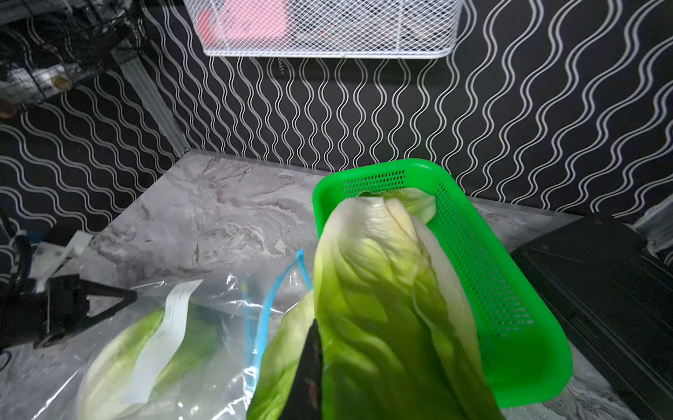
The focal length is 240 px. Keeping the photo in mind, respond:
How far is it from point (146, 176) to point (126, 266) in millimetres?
353

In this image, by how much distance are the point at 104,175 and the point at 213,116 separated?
1.074 ft

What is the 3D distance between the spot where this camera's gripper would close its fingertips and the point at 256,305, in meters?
0.37

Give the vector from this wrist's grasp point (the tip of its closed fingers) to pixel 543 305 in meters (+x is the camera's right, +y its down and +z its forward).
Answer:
(0.266, 0.064, 0.195)

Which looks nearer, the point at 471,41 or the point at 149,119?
the point at 471,41

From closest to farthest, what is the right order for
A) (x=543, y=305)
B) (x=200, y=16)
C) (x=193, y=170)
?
(x=543, y=305), (x=200, y=16), (x=193, y=170)

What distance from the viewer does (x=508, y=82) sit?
40.5 cm

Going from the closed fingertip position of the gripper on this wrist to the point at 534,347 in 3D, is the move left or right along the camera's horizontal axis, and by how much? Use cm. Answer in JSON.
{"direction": "right", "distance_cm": 24.6}

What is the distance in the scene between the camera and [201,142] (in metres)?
0.79

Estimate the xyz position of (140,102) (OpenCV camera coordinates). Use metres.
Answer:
(-0.552, -0.285, 0.697)

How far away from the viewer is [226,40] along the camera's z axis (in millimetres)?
380

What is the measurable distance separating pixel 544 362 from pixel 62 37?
3.132 feet

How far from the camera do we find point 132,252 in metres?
0.53

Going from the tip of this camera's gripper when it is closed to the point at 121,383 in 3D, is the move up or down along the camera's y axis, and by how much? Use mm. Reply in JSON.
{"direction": "down", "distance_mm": 152}

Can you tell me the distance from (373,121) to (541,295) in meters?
0.42

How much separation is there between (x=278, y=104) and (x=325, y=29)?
0.27 m

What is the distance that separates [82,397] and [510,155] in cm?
77.0

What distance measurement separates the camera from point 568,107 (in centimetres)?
39.7

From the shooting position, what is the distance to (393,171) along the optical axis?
487 mm

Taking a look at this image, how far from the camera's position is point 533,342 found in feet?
0.93

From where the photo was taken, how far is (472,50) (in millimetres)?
397

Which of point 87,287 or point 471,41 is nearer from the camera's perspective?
point 87,287

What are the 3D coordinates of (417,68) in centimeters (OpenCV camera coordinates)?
(17.0, -24.0, 44.1)

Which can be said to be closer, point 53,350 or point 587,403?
point 587,403

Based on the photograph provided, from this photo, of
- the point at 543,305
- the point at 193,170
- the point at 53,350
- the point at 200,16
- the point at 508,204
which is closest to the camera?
the point at 543,305

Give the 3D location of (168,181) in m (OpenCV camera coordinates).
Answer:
(-0.458, -0.067, 0.682)

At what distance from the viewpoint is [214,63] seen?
573 millimetres
